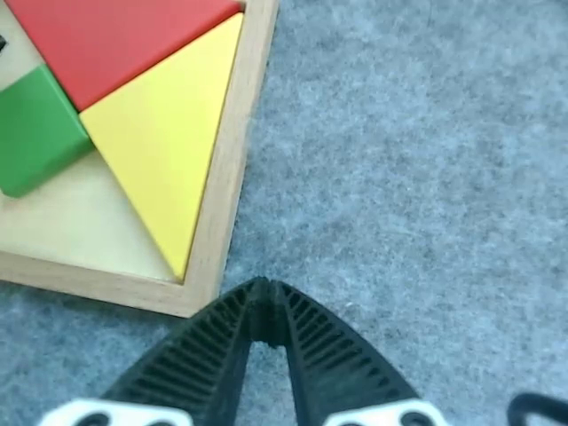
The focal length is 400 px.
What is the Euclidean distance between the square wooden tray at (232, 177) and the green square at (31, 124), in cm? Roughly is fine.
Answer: 7 cm
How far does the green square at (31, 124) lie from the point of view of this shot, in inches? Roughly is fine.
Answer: 5 in
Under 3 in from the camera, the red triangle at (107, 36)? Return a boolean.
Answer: false
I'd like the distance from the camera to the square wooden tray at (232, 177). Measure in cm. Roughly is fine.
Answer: 13 cm
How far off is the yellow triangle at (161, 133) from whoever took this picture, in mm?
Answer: 135 mm
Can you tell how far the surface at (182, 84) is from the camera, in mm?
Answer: 138 mm
